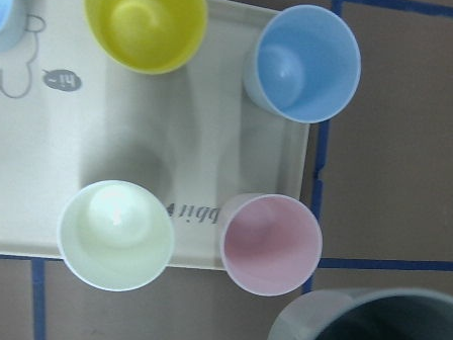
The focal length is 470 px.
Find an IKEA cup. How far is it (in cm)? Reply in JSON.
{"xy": [302, 63], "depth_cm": 38.0}
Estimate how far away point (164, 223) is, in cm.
33.2
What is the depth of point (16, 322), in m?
0.401
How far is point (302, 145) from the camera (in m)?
0.416
